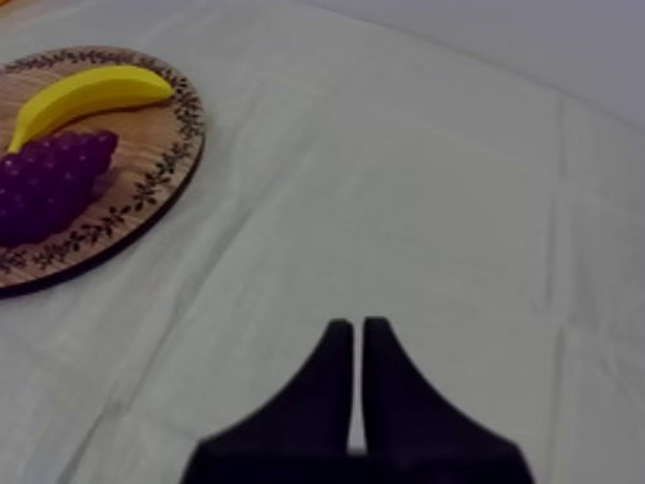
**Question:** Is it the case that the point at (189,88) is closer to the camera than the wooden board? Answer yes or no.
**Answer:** no

